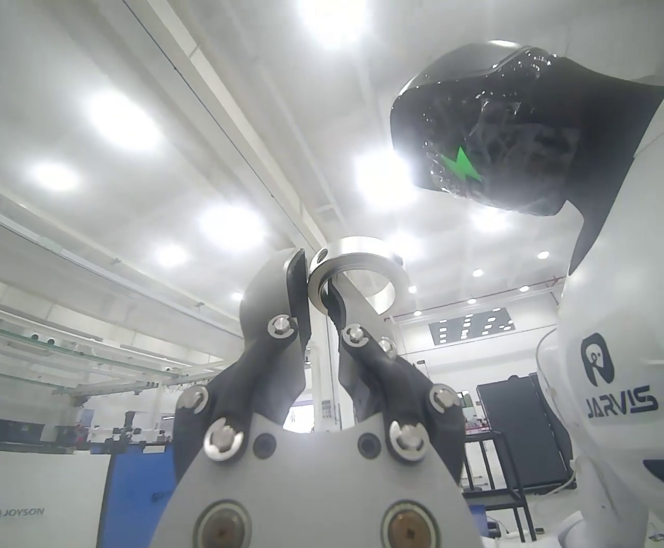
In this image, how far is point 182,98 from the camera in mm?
2654

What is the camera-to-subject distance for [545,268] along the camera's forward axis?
543.4 centimetres

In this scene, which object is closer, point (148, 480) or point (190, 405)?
point (190, 405)

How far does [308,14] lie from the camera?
2.217 metres

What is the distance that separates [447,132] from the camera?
263mm

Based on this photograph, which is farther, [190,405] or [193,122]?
[193,122]

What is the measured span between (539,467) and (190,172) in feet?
21.331

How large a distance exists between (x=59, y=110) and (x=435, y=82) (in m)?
4.194

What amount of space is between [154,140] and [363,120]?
2597 millimetres

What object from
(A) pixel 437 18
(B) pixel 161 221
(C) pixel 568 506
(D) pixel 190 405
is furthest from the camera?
(B) pixel 161 221

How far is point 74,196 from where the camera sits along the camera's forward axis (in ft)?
10.529

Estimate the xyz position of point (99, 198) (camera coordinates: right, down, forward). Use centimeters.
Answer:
(-312.2, -105.1, 331.9)

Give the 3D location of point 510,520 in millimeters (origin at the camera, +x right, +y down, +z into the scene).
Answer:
(1838, 2419, 2159)

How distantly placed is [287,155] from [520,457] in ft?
18.357

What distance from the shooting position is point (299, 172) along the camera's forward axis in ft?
11.955

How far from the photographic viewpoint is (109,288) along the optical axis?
4.032 m

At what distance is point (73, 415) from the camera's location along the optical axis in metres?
4.064

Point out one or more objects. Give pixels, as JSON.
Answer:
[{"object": "shiny silver metal ring", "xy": [358, 249]}]
